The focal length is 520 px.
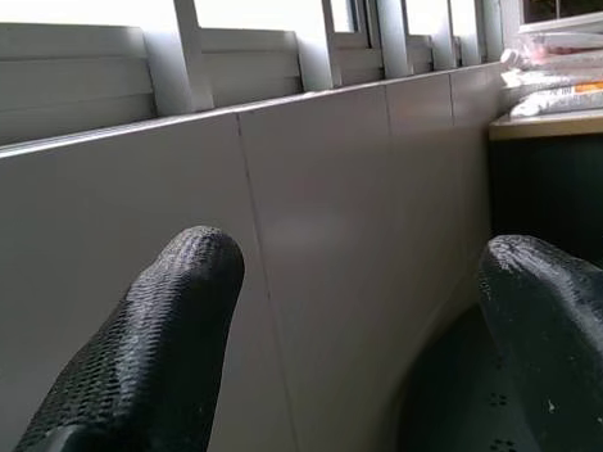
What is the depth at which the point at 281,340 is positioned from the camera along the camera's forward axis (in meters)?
0.303

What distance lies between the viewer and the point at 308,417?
0.331m

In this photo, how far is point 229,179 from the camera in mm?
263

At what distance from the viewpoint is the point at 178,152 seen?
0.234 metres

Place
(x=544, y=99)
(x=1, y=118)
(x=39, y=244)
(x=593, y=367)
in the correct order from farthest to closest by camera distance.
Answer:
(x=544, y=99) → (x=1, y=118) → (x=39, y=244) → (x=593, y=367)

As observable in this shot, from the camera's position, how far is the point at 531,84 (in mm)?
807

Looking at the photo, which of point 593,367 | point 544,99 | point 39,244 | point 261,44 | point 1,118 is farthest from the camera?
point 544,99

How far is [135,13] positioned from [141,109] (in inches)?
2.27

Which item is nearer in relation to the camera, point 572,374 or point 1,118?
point 572,374

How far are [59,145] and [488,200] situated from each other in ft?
2.263

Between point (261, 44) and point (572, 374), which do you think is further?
point (261, 44)

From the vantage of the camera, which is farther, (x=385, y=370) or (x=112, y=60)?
(x=385, y=370)

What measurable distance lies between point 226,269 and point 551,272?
0.183 ft

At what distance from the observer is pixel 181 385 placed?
69mm

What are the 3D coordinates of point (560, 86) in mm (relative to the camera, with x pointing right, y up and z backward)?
(401, 216, -783)

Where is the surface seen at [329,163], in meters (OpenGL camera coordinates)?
(0.018, 0.042, -0.348)

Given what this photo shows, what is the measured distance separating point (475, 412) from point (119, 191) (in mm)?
315

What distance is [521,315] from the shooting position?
8.5 centimetres

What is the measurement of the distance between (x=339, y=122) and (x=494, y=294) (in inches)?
11.01

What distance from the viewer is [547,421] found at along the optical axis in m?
0.077

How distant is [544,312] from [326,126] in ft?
0.918

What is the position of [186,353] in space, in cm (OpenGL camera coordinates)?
(-1.5, -1.7, -7.2)

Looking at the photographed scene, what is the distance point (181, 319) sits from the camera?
7.5 cm
